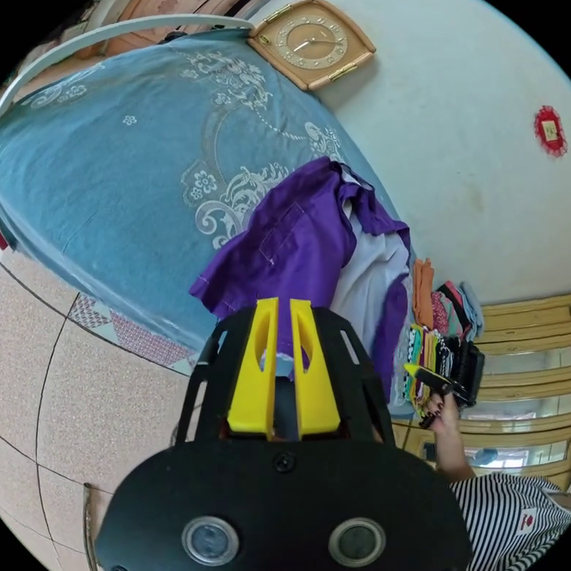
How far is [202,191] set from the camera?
316 millimetres

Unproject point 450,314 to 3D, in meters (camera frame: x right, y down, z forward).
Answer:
(1.316, 0.193, 1.289)

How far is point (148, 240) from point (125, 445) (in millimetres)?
934

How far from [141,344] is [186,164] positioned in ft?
2.299

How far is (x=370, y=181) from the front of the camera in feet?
2.991

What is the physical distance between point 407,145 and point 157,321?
1259mm

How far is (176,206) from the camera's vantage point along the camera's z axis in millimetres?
281

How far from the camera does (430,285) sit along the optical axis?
1226 mm

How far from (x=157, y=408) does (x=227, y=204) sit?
87.1 cm

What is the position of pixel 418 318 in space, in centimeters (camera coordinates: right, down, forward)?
(80.3, 17.7, 105.6)

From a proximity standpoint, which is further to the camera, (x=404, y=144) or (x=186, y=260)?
(x=404, y=144)

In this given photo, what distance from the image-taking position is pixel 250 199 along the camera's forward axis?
0.387m

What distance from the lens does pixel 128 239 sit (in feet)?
0.743

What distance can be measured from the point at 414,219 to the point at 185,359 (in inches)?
60.46

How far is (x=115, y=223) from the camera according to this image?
0.703 feet

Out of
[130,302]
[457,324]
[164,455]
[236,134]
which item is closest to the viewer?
[164,455]

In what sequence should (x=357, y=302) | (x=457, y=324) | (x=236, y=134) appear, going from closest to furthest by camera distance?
(x=236, y=134), (x=357, y=302), (x=457, y=324)

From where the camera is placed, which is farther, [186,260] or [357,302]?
[357,302]

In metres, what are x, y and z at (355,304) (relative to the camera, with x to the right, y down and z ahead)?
(0.196, 0.050, 0.550)

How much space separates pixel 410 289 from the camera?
106.8cm

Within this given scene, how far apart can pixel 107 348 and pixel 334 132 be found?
1.319 meters

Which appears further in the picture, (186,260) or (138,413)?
(138,413)

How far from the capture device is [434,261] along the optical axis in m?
1.360
